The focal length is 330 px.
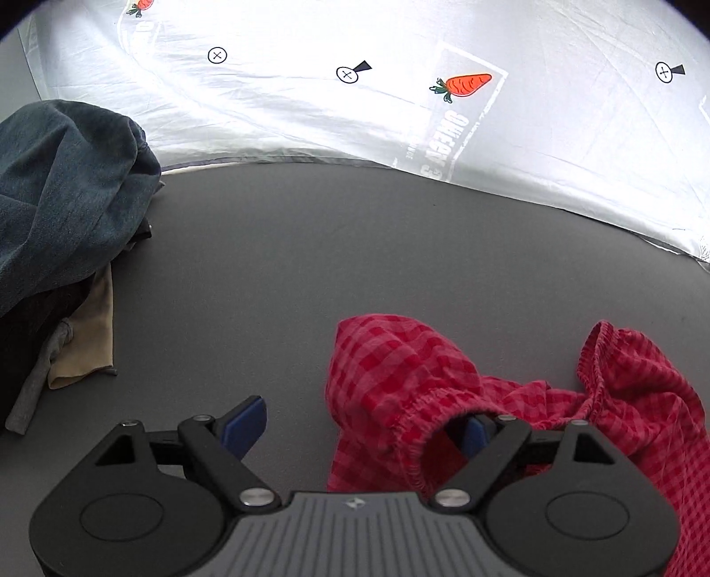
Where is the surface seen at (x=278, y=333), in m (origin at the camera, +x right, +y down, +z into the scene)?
(-0.063, 0.009, 0.272)

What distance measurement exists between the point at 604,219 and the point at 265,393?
555mm

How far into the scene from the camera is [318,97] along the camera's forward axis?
363 millimetres

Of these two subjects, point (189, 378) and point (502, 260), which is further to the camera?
point (502, 260)

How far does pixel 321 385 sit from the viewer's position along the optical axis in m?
0.24

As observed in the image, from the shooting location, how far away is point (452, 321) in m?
0.28

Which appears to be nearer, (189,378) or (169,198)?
(189,378)

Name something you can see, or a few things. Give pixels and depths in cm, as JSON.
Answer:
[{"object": "tan cloth", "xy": [88, 350], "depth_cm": 24.3}, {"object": "white printed sheet", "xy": [400, 89], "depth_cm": 32.5}, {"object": "dark grey table", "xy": [289, 266], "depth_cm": 32.1}]

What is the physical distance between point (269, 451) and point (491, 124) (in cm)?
42.2

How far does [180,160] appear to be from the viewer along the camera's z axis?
0.47 metres

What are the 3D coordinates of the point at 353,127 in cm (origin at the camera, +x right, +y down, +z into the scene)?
(0.0, -26.6, 39.6)

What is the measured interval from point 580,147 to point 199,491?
1.606ft

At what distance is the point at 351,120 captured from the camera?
38.7 centimetres

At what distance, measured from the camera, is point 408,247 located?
343mm

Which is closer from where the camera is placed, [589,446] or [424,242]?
[589,446]

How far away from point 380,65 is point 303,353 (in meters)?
0.34

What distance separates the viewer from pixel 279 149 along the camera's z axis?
1.479 feet

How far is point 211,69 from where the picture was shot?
335 millimetres
